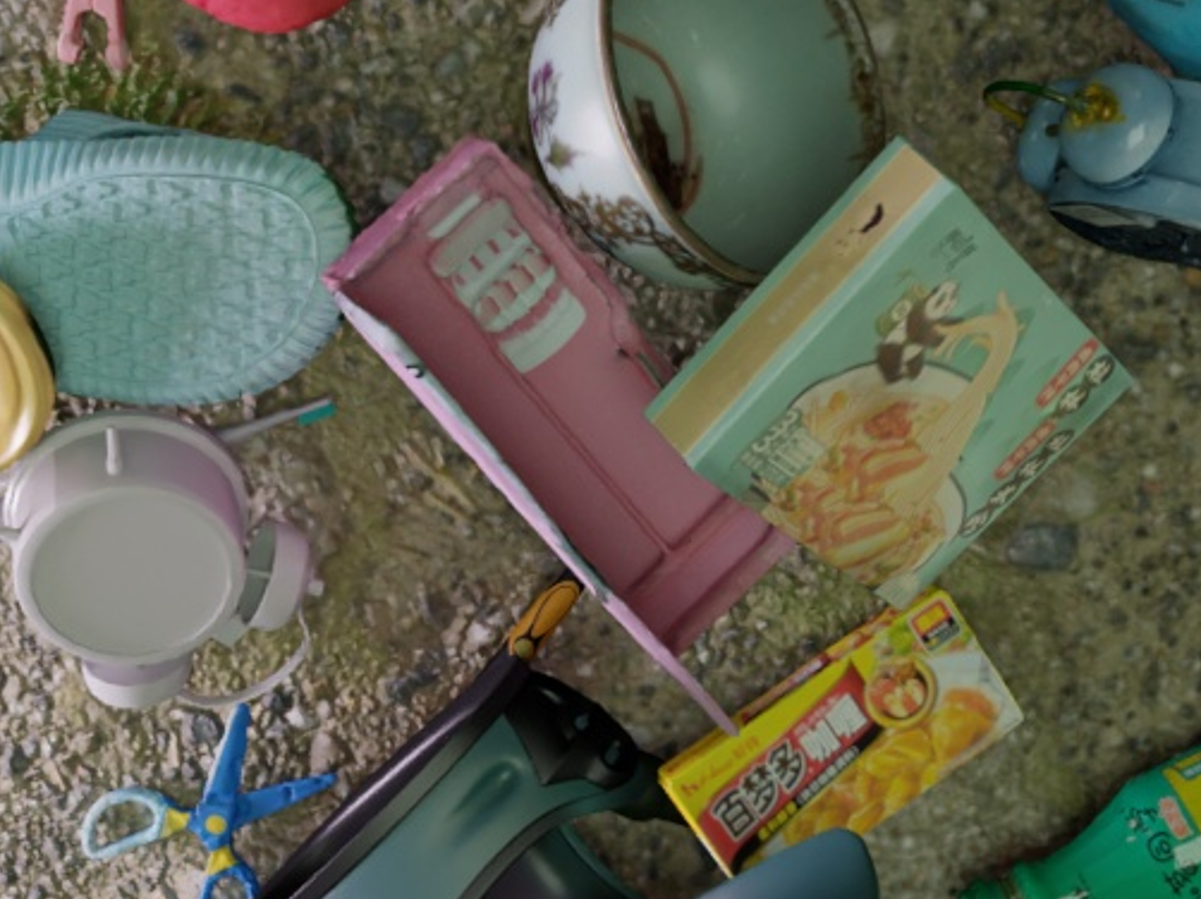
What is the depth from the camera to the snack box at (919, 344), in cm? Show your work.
Edges: (733, 499), (1000, 232)
Real size across the view ≈ 15.3 cm
Size in the image = √((1000 - 733)² + (499 - 232)²) = 378 px
Focal length ≈ 2200 px
Depth = focal length · real size / size in the image = 2200 · 15.3 / 378 = 89.0 cm
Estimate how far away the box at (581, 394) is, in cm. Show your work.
Edges: (331, 265), (733, 727)
Real size across the view ≈ 24.5 cm
Size in the image = √((733 - 331)² + (727 - 265)²) = 612 px
Depth = focal length · real size / size in the image = 2200 · 24.5 / 612 = 88.1 cm
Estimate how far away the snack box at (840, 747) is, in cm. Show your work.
Edges: (700, 843), (982, 646)
Real size across the view ≈ 15.4 cm
Size in the image = √((982 - 700)² + (843 - 646)²) = 344 px
Depth = focal length · real size / size in the image = 2200 · 15.4 / 344 = 98.5 cm
